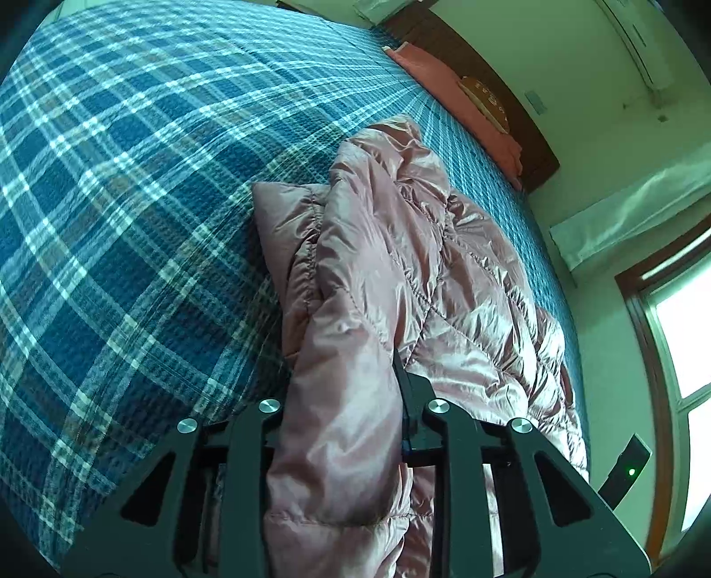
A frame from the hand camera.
1. How far away from the viewer does the point at [536, 255] sit? (in cm)
77.6 cm from the camera.
2. From where the camera is, is the point at [447, 383] the more distant one compared to the point at [263, 428]? True or false?
True.
3. Find the depth of the point at [145, 410]. (in cm)
6.5 cm.
4. How far is it from the point at [424, 442] over to the point at [135, 232]? (in cm)
Close to 12.8 cm.
5. Which of the two, the point at [424, 442] or the point at [513, 201], is further from the camera?
The farther one is the point at [513, 201].
6. Camera-to-point at [135, 232] range? (in cm)
Roughly 8.2 cm from the viewpoint.
